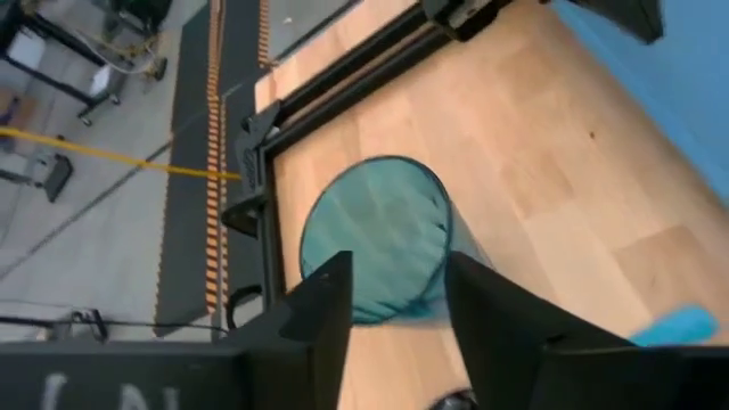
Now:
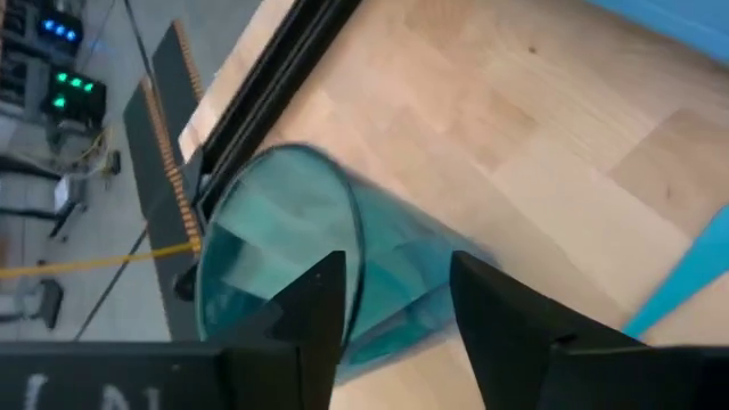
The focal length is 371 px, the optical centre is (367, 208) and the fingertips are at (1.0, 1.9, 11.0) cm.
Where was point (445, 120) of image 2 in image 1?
[502, 162]
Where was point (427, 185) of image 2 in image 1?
[472, 207]
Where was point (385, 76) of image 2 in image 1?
[462, 105]
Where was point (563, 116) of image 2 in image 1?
[596, 196]
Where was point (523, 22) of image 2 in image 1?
[590, 109]
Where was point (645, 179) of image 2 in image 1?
[637, 266]
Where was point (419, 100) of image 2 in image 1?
[485, 138]
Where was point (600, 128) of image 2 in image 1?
[620, 216]
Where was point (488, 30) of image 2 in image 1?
[562, 104]
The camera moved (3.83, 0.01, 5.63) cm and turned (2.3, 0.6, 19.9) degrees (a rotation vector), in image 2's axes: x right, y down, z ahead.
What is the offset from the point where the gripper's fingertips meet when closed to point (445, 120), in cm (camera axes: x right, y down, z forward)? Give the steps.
In image 1: (502, 162)
Lens distortion: small
With the camera's turn undone = (502, 162) rotated by (-2.3, -0.6, -19.9) degrees = (476, 135)
Shift in x = 476 - 445 = 31 px
Pixels from centre = 476 - 367 = 109 px
Depth = (focal length · move right - pixels from centre · move ahead) / shift = (371 · 3.83 - 109 · 5.63) / 31 = (1420.93 - 613.67) / 31 = 807.26 / 31 = 26.0 cm
Right of the camera = (x - centre x) · depth / focal length = (445 - 367) · 26.0 / 371 = 5.5 cm
Down from the camera = (y - centre y) · depth / focal length = (120 - 208) · 26.0 / 371 = -6.2 cm
From the fingertips = (right, down, depth) - fingertips = (5.5, -6.2, 26.0) - (1.0, 1.9, 11.0) = (4.5, -8.1, 15.0) cm
Between the fingers? no
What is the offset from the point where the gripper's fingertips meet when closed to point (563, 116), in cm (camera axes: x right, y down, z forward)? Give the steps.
In image 1: (596, 196)
Lens distortion: small
With the camera's turn undone = (596, 196) rotated by (-2.3, -0.6, -19.9) degrees = (575, 135)
Shift in y = 135 - 116 = 19 px
Pixels from centre = 135 - 208 = -73 px
Depth = (focal length · move down - pixels from centre · move ahead) / shift = (371 · 0.01 - (-73) · 5.63) / 19 = (3.71 - (-410.99)) / 19 = 414.7 / 19 = 21.8 cm
Right of the camera = (x - centre x) · depth / focal length = (563 - 367) · 21.8 / 371 = 11.5 cm
Down from the camera = (y - centre y) · depth / focal length = (116 - 208) · 21.8 / 371 = -5.4 cm
From the fingertips = (right, down, depth) - fingertips = (11.5, -5.4, 21.8) - (1.0, 1.9, 11.0) = (10.5, -7.3, 10.8) cm
Between the fingers? no
